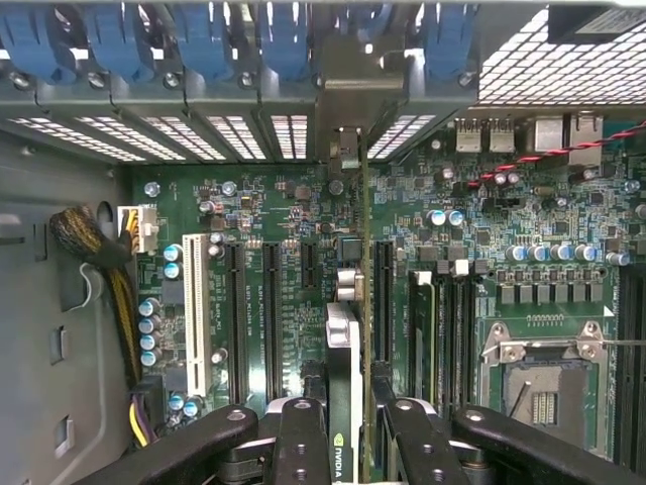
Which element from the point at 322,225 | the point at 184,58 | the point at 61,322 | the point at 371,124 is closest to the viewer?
the point at 184,58

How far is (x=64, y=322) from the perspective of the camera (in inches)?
6.51

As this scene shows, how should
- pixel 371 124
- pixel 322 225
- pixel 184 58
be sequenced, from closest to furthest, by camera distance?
1. pixel 184 58
2. pixel 371 124
3. pixel 322 225

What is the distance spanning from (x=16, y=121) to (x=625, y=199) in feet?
0.954

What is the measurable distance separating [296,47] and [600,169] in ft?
0.686

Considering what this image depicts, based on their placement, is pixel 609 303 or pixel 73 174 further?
pixel 609 303

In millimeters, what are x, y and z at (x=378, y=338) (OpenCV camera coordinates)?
(31, 51, 222)

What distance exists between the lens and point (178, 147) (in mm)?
170

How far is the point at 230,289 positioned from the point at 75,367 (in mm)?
80

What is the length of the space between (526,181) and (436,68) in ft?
0.482

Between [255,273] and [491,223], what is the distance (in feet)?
0.444

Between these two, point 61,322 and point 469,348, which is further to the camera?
point 469,348

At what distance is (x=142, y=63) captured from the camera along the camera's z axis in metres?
0.099

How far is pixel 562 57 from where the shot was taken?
0.436ft

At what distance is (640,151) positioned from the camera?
226 mm

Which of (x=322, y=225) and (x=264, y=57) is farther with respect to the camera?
(x=322, y=225)

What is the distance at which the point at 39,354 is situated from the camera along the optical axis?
15.0 centimetres

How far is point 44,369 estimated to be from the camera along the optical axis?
0.501ft

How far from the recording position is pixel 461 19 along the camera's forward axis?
0.094 meters

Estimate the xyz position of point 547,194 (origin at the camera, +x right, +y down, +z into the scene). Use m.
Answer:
(0.128, -0.030, 0.224)

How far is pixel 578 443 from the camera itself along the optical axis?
0.232m

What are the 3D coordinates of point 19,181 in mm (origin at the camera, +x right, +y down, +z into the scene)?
(-107, -23, 139)

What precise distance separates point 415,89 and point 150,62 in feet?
0.235
